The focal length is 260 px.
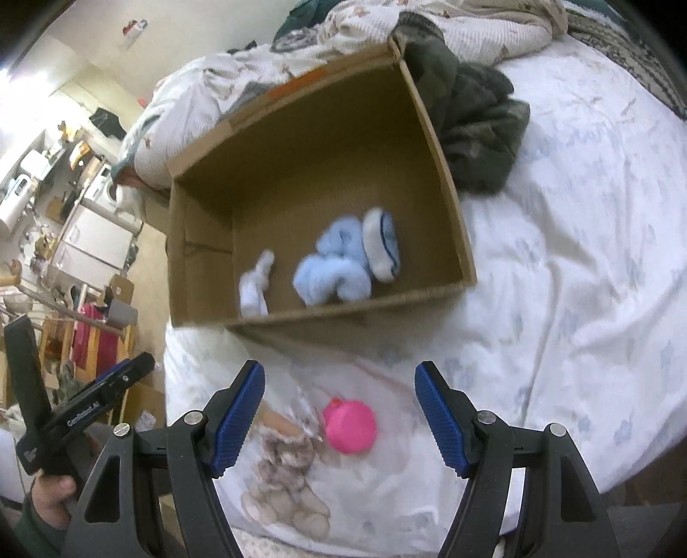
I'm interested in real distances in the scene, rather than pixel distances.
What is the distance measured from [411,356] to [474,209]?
0.161 meters

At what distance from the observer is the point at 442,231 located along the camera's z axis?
22.4cm

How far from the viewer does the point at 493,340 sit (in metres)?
0.190

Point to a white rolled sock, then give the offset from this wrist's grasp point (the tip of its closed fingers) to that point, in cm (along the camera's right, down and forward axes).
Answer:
[255, 285], offset (-9.6, -5.0, 15.0)

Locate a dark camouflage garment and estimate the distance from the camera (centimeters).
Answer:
[477, 125], 19.0 centimeters

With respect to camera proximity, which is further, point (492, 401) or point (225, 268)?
point (225, 268)

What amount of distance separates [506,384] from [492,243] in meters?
0.129

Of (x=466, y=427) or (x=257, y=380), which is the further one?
(x=257, y=380)

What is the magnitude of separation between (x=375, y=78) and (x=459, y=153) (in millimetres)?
107

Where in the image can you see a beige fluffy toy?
[283, 477]

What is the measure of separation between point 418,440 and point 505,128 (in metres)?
0.297

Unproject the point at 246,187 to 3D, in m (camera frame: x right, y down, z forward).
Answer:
(-0.127, -0.148, 0.317)

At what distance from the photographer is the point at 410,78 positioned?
0.137m

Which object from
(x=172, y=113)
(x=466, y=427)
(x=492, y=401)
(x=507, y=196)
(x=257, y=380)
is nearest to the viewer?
(x=466, y=427)

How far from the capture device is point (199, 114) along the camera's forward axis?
1.406ft

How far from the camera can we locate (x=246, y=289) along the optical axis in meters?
0.270

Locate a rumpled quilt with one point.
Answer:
(472,25)

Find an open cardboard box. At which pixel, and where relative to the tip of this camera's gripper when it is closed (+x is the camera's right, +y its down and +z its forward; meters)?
(434,142), offset (0.056, -0.132, 0.006)

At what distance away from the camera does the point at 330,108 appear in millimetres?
195

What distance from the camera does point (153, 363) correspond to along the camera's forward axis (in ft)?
0.630

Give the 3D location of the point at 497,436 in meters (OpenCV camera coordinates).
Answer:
(0.047, 0.042, 0.062)

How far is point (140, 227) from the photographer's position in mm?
2213
